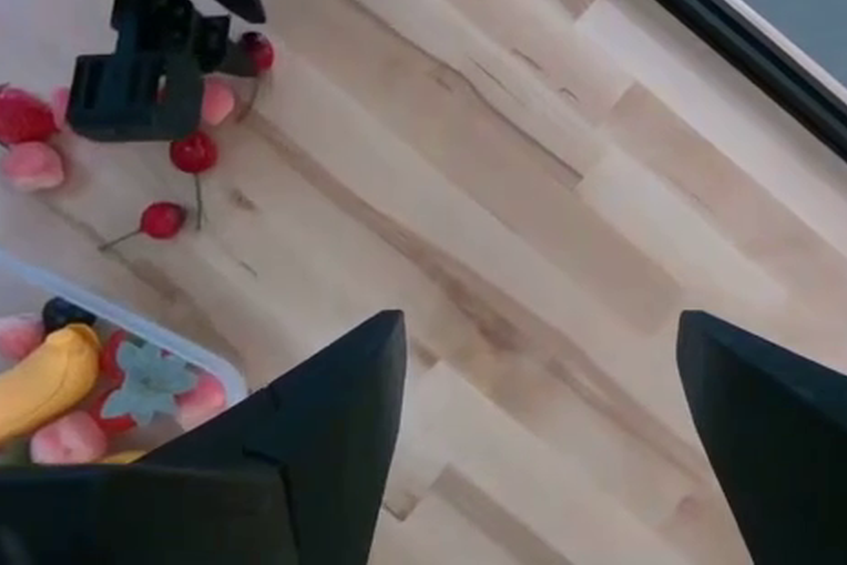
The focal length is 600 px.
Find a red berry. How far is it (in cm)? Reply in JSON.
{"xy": [199, 163], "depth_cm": 34.4}
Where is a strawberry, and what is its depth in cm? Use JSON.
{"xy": [4, 112], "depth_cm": 32.8}
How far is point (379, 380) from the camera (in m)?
0.086
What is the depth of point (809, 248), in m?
0.393
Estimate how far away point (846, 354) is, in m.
0.388
